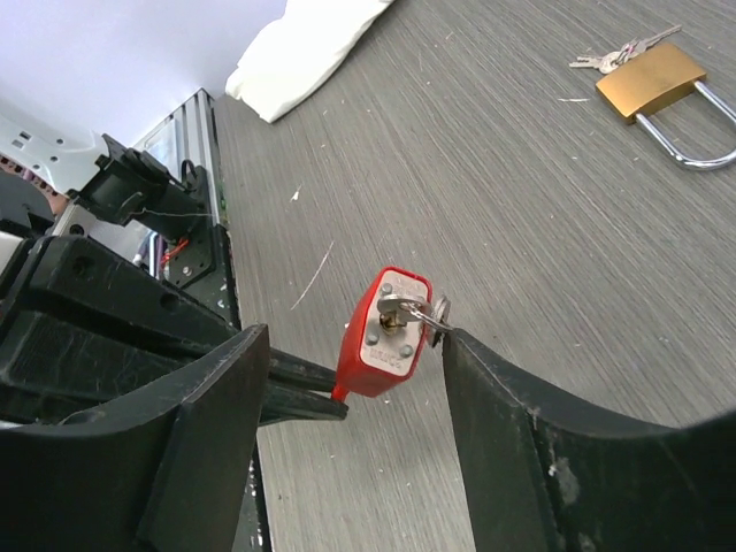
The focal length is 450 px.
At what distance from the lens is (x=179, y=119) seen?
2.500 ft

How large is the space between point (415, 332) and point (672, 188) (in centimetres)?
27.6

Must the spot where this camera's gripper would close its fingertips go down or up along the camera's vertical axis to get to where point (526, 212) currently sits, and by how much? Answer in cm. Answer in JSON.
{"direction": "up", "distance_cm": 7.2}

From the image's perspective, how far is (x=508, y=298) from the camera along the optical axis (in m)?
0.33

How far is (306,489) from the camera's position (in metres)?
0.35

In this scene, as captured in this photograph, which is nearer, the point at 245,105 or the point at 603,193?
the point at 603,193

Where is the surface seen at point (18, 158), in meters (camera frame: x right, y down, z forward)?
(-0.320, -0.115, 0.417)

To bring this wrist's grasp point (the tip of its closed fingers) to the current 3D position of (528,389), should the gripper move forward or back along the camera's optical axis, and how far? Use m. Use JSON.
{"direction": "back", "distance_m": 0.058}

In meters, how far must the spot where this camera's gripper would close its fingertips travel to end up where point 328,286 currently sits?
0.28

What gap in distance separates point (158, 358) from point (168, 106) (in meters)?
0.75

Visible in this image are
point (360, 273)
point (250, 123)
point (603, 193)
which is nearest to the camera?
point (603, 193)

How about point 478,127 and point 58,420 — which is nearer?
point 58,420

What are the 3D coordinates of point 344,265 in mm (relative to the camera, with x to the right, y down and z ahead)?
(-16, -15, 429)

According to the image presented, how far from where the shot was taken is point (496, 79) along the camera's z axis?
43.1 cm

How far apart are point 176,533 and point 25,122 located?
0.47m

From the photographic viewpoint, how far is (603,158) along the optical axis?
340 mm

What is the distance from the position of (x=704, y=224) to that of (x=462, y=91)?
25.2 centimetres

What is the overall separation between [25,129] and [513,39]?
46.9 cm

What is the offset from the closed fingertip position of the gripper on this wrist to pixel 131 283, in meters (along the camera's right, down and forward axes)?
(-0.083, -0.017, 0.017)

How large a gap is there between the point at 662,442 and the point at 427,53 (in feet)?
1.75

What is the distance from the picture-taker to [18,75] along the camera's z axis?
679 mm

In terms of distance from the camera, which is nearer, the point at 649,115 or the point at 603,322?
the point at 603,322

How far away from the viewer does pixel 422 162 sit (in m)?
0.43

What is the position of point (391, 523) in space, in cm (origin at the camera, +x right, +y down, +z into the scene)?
(2.0, 16.6, 30.7)

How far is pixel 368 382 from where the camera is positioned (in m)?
0.14

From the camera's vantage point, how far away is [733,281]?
265 mm

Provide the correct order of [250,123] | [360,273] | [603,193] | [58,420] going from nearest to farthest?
[58,420] < [603,193] < [360,273] < [250,123]
